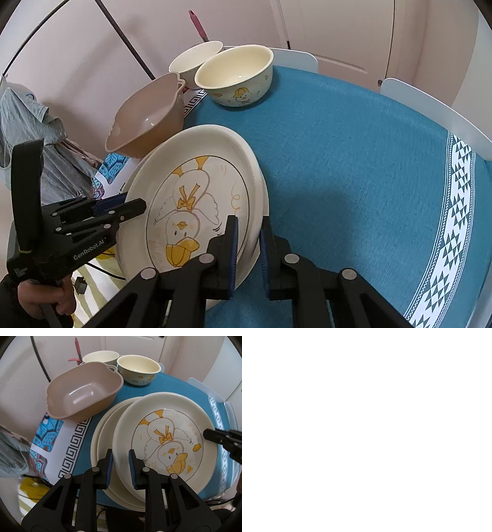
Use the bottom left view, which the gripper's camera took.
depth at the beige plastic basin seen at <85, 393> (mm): 236
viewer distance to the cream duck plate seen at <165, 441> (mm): 151
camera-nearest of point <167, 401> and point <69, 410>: point <167, 401>
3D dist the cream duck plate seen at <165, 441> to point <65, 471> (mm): 211
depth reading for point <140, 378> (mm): 219
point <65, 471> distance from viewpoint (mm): 159
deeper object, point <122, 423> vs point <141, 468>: point <122, 423>
